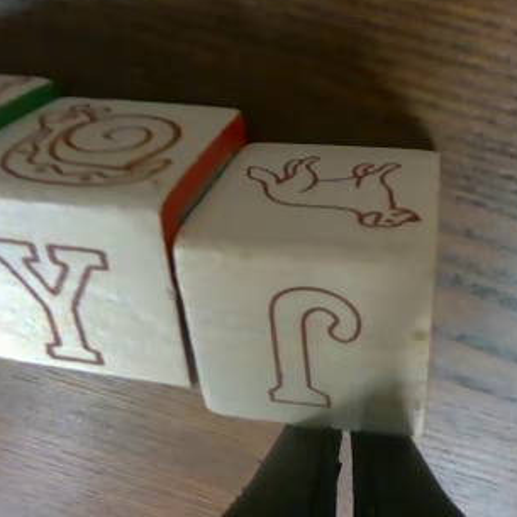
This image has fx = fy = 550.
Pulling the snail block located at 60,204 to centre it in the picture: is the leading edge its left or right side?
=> Right
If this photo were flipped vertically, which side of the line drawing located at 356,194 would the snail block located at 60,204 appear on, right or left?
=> Left
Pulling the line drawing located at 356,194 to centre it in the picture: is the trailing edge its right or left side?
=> Right
